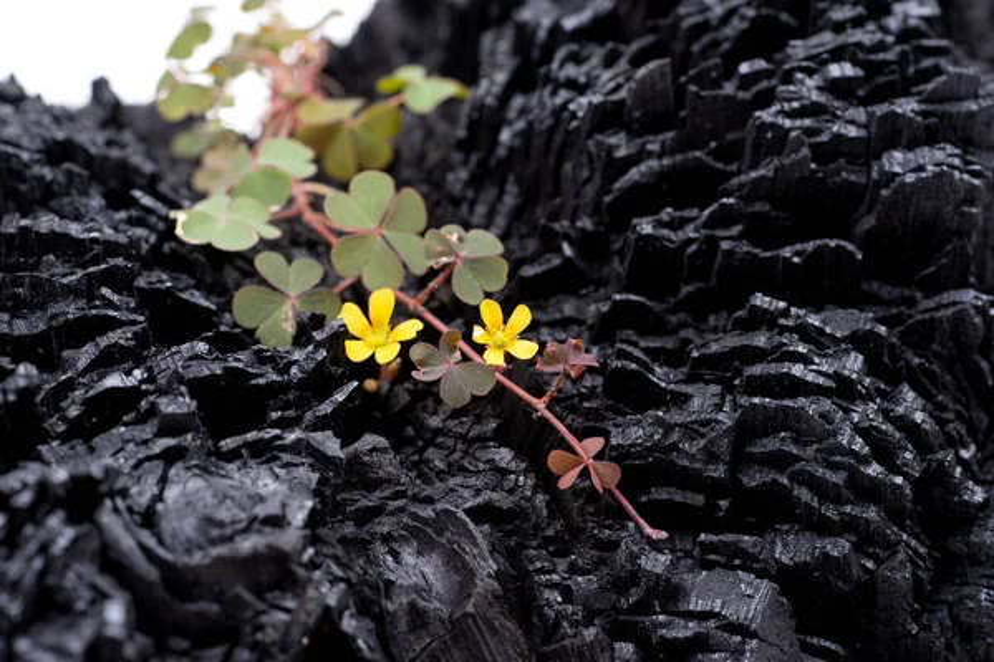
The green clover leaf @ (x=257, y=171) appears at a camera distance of 258 mm.
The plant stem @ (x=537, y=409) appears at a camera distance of 217 mm.
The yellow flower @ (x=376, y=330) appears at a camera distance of 217 mm.
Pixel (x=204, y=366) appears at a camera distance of 208 mm.
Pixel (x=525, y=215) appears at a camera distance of 264 mm.
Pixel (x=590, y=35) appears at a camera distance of 277 mm.
